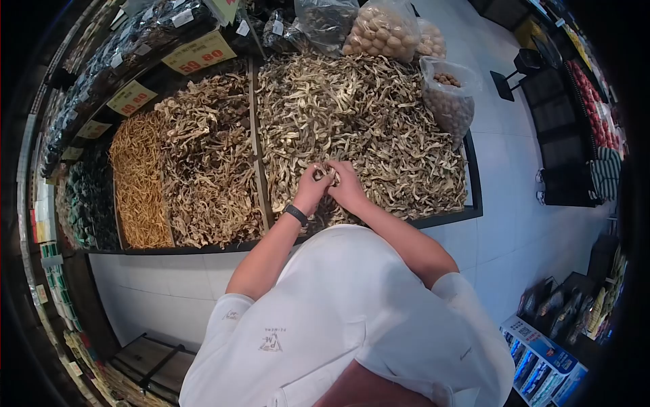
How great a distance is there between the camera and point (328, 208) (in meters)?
0.641

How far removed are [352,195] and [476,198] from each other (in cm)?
51.9

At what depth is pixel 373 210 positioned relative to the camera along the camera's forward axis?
18.17 inches

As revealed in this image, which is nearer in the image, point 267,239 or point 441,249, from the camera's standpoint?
point 441,249

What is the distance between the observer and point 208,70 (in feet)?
1.846

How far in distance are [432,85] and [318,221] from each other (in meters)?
0.533

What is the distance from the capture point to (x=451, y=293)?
259mm

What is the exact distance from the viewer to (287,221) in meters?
0.456

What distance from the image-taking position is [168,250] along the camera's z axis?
70.6 centimetres

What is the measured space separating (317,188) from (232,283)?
11.49 inches

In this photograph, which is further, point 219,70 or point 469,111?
point 219,70

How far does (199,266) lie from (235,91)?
165.1cm

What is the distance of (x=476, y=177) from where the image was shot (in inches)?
23.24

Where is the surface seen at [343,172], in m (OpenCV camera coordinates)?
(0.068, -0.090, 0.509)

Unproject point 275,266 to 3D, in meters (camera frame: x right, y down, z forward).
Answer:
(-0.088, 0.124, 0.429)

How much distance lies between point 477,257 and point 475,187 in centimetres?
138.7

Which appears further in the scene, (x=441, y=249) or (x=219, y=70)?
(x=219, y=70)

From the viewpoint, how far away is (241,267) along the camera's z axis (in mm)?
397

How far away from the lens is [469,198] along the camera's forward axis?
2.051 ft

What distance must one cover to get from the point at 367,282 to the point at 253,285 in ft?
0.757

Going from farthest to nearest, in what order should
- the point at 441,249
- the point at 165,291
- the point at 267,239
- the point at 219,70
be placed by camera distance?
the point at 165,291 → the point at 219,70 → the point at 267,239 → the point at 441,249

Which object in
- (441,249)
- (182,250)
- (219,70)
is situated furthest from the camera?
(182,250)

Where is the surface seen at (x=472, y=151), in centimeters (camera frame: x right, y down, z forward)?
(57.5, -21.2, 58.6)
